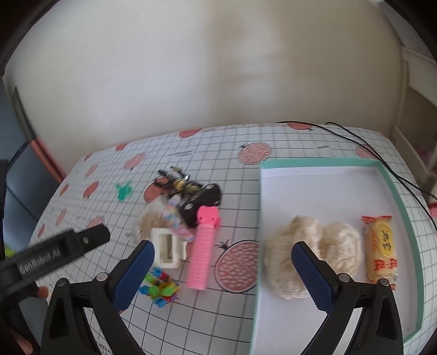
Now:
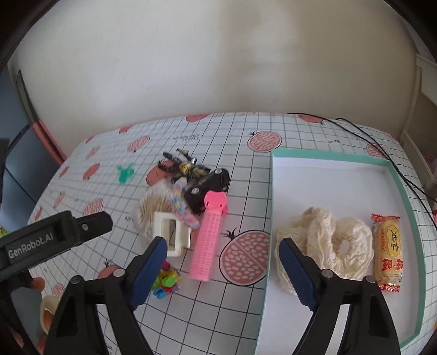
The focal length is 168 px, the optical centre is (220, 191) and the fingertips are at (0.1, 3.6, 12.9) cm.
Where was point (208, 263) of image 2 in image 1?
[203, 273]
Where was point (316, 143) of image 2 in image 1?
[305, 151]
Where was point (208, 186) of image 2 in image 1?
[201, 201]
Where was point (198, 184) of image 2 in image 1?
[191, 200]
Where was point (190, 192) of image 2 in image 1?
[184, 208]
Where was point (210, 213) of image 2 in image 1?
[204, 227]
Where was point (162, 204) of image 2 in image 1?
[159, 221]
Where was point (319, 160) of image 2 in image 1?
[309, 168]
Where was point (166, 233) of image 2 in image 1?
[164, 248]
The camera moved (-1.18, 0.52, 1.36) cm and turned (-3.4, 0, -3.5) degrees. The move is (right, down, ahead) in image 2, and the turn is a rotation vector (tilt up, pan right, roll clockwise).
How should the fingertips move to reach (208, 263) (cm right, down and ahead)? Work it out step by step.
Match in image 1: (203, 273)
Lens distortion: small
Without the rotation = (203, 273) rotated by (3.4, 0, 3.5) degrees = (199, 260)
Disparity in x = 199 − 208 = -9 px, too small to triangulate
Depth ≈ 16.3 cm
Right of the camera ≈ -1.3 cm
Down from the camera ≈ 7.4 cm
From the fingertips = (right, down, depth) − fingertips = (-1.3, 7.4, 16.3) − (0.1, 3.6, 12.9) = (-1.4, 3.8, 3.4) cm
Between the fingers? no
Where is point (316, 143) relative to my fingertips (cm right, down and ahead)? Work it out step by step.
Match in image 1: (305, 151)
Lens distortion: too large to triangulate
Depth ≈ 27.4 cm
Right of the camera ≈ 18.2 cm
Down from the camera ≈ -9.1 cm
From the fingertips = (right, down, depth) − fingertips = (18.2, -9.1, 27.4) − (0.1, 3.6, 12.9) = (18.1, -12.7, 14.5) cm
Between the fingers? no
